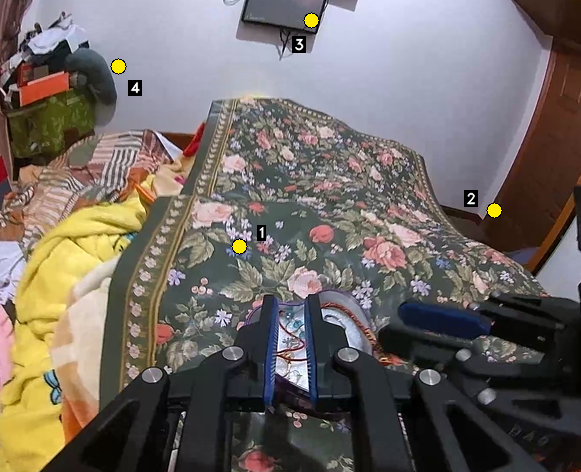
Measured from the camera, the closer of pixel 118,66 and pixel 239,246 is pixel 239,246.
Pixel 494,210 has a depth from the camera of 180.6 cm.
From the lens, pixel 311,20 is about 101.6 cm away.
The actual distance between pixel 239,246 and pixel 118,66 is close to 156.4 cm.
